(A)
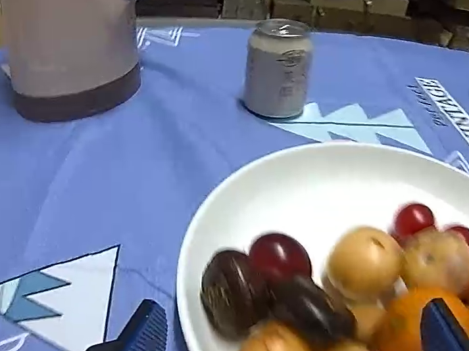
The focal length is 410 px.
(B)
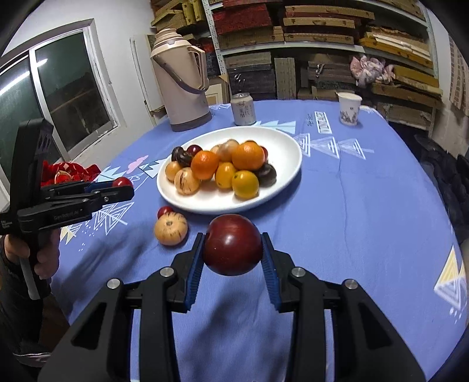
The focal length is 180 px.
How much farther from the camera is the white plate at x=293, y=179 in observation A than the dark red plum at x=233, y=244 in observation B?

19.6 cm

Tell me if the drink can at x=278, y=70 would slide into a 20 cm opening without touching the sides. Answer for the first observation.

yes

